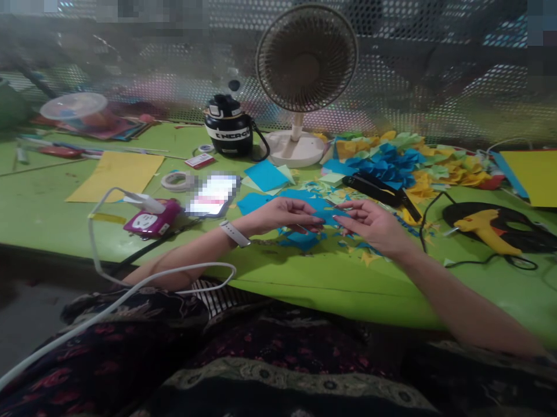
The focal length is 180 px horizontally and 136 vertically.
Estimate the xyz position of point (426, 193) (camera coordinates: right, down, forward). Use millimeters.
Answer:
(361, -47, 437)

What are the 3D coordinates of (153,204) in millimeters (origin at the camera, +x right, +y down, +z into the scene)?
(-222, -9, 323)

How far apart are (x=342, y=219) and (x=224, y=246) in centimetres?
18.9

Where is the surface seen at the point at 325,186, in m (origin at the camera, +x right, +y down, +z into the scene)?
(0.118, -0.074, 0.456)

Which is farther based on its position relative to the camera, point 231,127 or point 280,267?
point 231,127

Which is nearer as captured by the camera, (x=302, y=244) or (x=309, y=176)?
(x=302, y=244)

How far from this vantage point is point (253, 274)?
1.011 feet

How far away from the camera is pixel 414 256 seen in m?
0.238

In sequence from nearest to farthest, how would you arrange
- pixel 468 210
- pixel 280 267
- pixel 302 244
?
pixel 280 267 → pixel 302 244 → pixel 468 210

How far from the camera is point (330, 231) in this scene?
14.27 inches

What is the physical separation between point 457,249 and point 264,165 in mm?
484

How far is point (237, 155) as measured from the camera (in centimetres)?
50.5

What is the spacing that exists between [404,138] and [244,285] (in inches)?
24.78

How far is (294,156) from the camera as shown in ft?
1.588

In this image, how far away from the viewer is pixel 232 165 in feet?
1.628

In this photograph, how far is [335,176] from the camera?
17.99 inches

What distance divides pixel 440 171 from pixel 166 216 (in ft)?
2.174

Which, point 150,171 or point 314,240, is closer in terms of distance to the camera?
point 314,240

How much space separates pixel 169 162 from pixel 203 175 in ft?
0.413

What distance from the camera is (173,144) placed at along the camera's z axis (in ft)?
1.844

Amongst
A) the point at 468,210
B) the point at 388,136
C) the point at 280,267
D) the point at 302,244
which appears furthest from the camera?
the point at 388,136

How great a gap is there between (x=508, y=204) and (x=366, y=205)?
45.7 centimetres

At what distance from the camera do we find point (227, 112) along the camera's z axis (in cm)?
40.2
